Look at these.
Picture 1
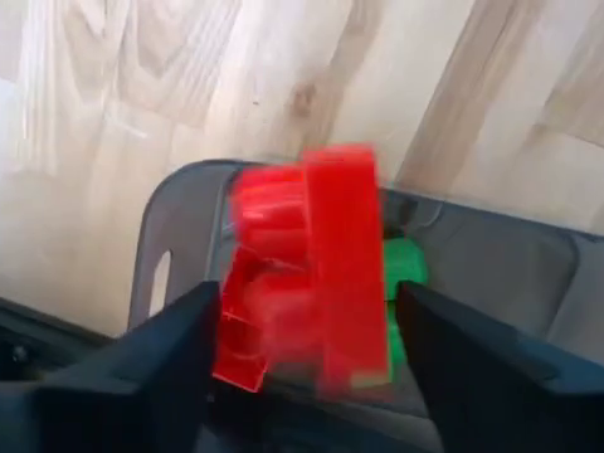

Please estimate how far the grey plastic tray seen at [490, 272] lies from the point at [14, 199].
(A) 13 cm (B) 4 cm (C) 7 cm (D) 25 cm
D
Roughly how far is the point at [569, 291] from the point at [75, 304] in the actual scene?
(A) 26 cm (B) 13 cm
A
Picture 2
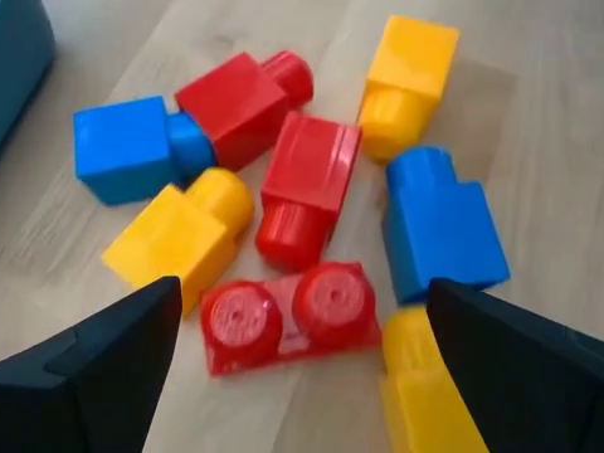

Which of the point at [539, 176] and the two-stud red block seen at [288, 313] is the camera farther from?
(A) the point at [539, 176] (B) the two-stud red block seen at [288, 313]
A
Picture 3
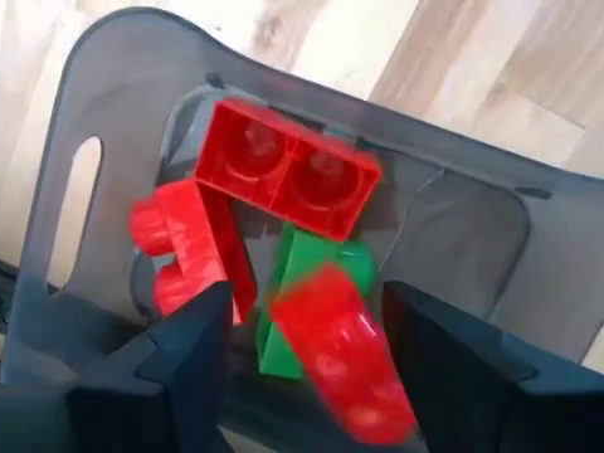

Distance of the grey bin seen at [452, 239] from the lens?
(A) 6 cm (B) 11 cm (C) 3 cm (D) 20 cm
D
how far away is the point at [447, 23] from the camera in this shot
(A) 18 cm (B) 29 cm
A
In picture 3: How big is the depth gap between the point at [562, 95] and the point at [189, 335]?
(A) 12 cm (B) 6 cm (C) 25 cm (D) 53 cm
A
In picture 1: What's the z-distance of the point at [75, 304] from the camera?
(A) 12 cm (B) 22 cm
B
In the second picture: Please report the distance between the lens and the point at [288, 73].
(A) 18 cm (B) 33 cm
A
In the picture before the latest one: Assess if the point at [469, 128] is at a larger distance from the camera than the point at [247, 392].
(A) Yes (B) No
A
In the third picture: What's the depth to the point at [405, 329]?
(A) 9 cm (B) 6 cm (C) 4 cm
A
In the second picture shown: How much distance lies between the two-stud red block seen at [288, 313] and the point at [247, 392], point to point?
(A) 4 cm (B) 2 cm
A
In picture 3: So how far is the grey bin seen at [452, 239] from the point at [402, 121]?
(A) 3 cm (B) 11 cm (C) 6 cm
C
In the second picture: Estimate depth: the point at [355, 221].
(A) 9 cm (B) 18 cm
B
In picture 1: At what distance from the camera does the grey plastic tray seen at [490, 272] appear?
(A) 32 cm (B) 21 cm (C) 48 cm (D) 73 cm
B
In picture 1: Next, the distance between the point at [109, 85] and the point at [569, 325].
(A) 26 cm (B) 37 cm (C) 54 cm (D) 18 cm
A
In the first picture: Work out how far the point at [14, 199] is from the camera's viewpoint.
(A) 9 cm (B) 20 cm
B
